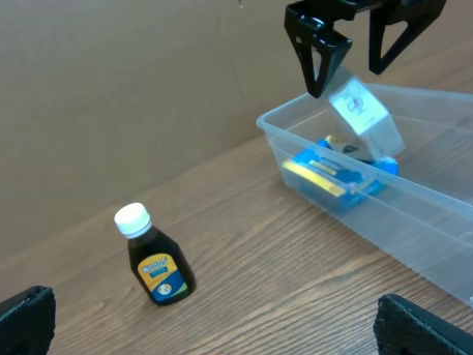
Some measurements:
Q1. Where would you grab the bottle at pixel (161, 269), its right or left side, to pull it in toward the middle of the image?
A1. right

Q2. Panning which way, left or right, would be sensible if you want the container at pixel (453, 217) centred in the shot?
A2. right

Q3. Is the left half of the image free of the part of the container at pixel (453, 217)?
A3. yes

